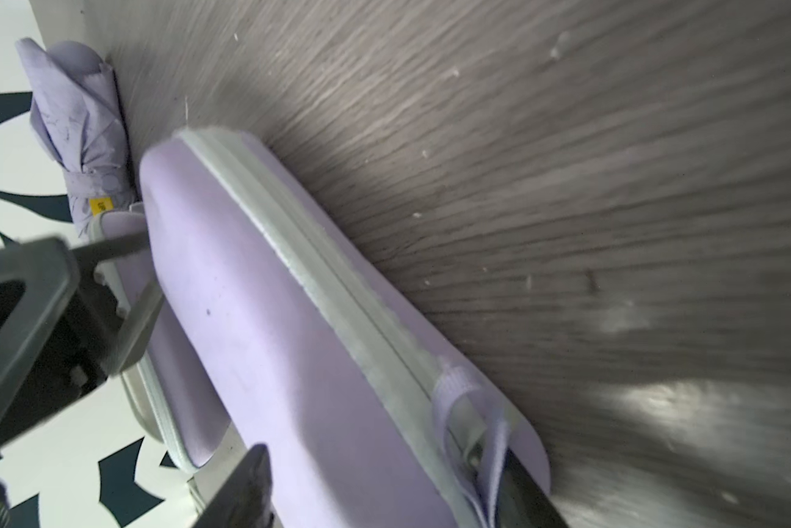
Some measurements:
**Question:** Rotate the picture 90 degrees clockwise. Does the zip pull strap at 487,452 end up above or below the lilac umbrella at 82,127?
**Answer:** below

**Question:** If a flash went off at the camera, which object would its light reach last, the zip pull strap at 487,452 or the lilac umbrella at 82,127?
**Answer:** the lilac umbrella

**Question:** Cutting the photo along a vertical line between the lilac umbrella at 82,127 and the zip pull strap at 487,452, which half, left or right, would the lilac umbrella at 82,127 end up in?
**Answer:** left

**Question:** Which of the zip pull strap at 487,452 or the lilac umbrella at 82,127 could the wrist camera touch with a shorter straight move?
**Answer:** the zip pull strap

